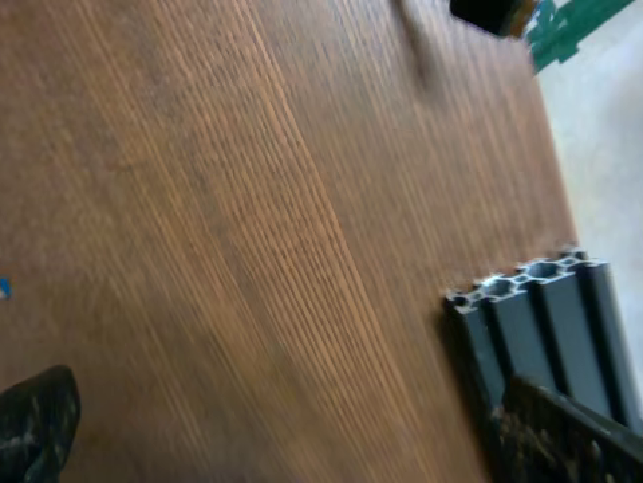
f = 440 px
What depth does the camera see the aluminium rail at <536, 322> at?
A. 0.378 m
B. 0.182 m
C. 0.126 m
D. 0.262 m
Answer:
B.
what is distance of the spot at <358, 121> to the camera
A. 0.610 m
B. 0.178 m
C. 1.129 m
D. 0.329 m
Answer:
B.
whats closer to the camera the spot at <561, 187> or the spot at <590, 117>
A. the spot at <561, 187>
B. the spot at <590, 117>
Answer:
A.
